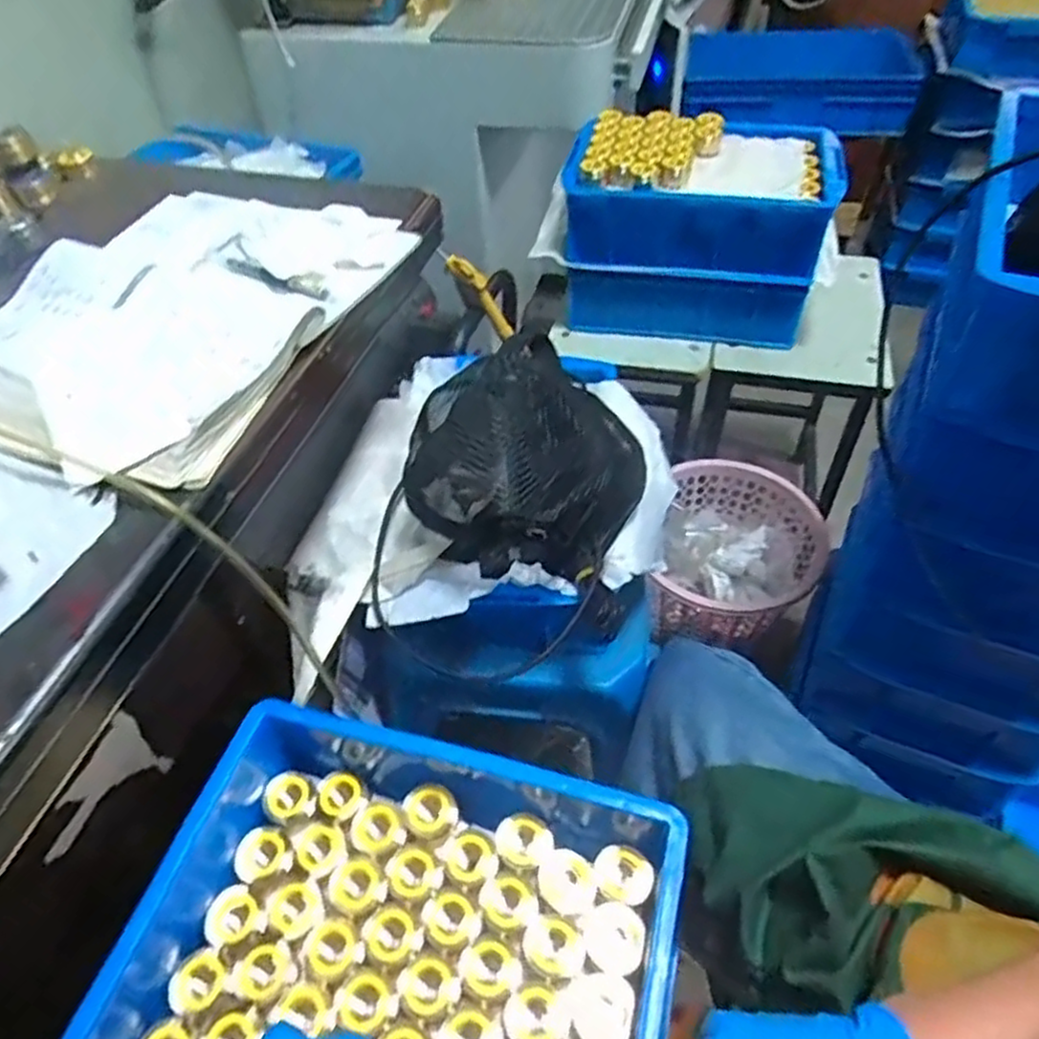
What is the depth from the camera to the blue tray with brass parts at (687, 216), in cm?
99.4
